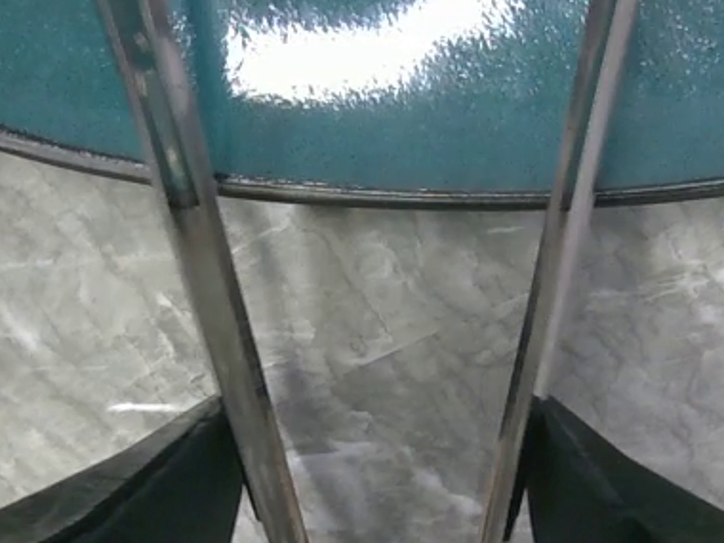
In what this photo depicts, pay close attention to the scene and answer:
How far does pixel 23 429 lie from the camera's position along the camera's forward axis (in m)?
0.18

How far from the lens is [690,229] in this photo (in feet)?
0.46

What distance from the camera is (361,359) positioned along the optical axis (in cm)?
15.9

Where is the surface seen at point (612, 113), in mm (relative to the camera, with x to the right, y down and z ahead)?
(40, -25, 120)

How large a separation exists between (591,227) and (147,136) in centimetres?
8.3

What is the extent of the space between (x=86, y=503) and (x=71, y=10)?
0.270 feet

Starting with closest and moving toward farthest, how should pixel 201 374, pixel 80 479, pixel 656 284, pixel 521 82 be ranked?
pixel 80 479
pixel 521 82
pixel 656 284
pixel 201 374

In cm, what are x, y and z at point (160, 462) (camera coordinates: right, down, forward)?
(-2.8, 2.7, 10.6)

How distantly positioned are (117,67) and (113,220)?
39mm

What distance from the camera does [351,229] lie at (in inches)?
5.98

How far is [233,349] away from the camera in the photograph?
0.16 metres

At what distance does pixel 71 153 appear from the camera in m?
0.13

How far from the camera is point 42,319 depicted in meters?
0.17

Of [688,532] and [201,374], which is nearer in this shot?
[688,532]

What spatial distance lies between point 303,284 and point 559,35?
0.07 m

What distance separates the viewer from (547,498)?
118 mm

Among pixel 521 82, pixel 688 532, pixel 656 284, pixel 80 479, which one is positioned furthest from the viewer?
pixel 656 284

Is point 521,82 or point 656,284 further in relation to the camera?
point 656,284

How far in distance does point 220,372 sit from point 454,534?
6.4cm

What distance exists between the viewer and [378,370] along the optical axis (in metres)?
0.16

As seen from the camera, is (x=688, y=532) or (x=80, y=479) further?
(x=80, y=479)

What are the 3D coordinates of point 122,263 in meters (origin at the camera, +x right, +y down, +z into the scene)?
(-0.050, -0.001, 0.162)
